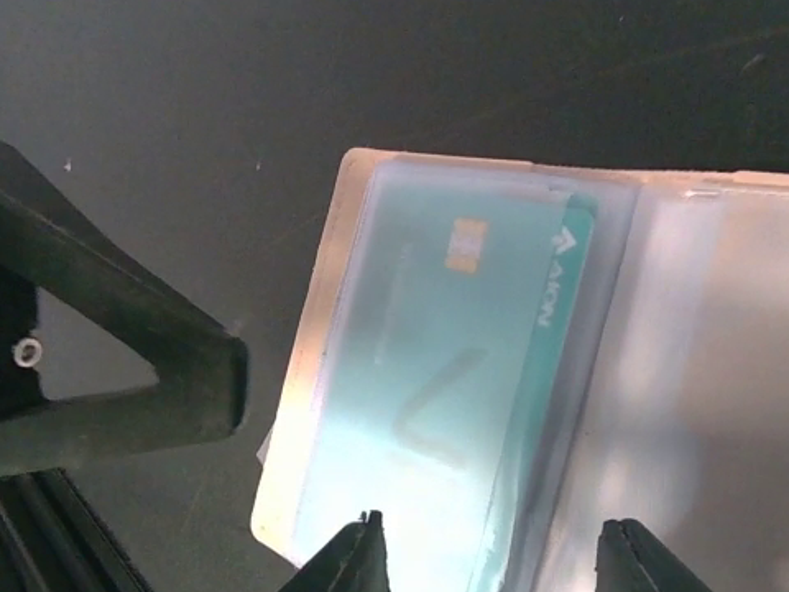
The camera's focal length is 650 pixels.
**Question:** How far does the hand have to reach forward to get level with the teal credit card seen at (449, 331), in m?
**Answer:** Approx. 0.047 m

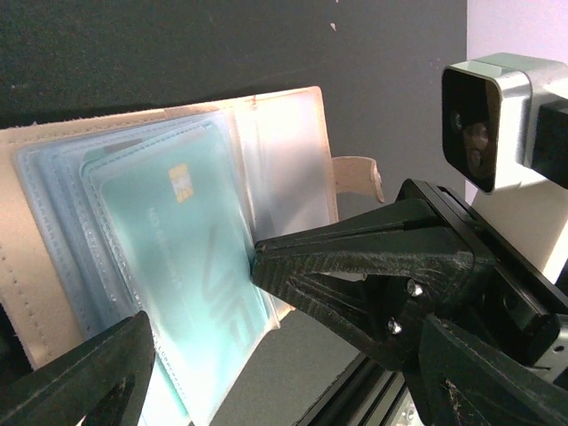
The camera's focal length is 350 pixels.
**Question:** How far does the hand have to reach forward to get level with the teal credit card seen at (164, 195), in m?
**Answer:** Approx. 0.027 m

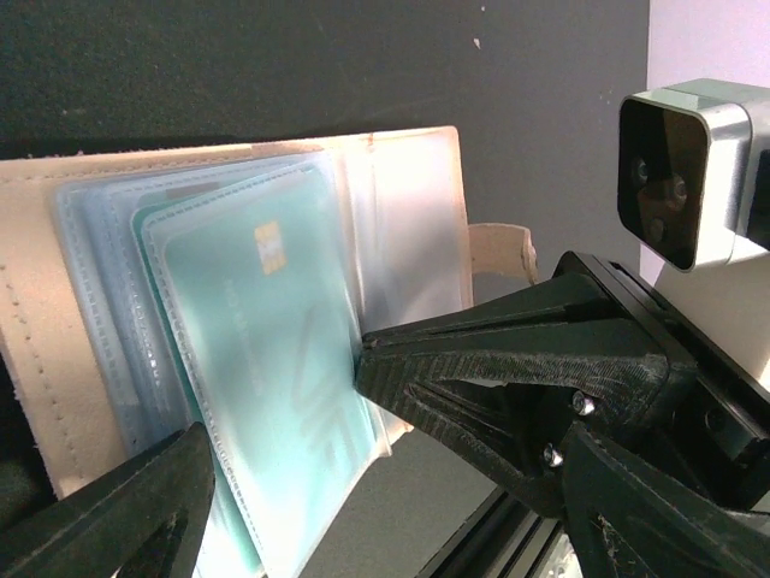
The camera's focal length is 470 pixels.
**Question:** How far does the hand have to reach forward to get level with the teal credit card seen at (247, 259), in m?
**Answer:** Approx. 0.023 m

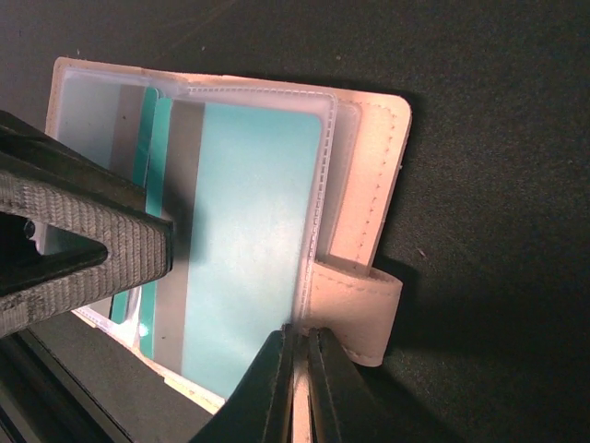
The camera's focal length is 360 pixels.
**Question:** How far does the hand have to reach forward to get level with the teal credit card seen at (232, 168), in m?
**Answer:** Approx. 0.021 m

